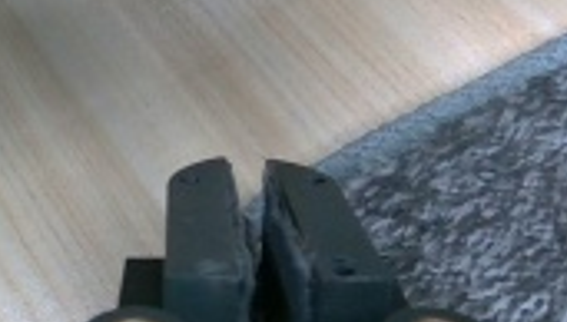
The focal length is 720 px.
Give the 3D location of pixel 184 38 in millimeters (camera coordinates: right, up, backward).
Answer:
(-20, 25, -145)

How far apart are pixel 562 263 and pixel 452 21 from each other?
5.1 cm

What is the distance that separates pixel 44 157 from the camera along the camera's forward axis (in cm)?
13.3

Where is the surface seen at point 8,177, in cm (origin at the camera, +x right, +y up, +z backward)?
(-5.2, -0.3, -13.1)

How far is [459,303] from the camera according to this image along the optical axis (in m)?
0.127

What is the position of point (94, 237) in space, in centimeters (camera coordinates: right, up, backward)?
(-3.4, -1.4, -12.7)

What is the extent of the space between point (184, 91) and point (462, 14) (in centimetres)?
5.8

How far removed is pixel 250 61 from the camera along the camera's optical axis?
14.4 centimetres

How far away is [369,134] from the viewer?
0.457 ft

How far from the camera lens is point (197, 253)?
79mm

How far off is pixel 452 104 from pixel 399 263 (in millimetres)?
34

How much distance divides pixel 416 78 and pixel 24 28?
79mm

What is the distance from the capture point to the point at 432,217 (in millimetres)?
133

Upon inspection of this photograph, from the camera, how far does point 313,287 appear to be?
7.6 centimetres

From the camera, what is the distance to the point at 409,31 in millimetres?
149

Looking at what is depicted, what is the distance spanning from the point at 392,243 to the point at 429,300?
0.011m

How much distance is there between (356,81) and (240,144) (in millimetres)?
26

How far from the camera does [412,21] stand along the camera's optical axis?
0.492 feet
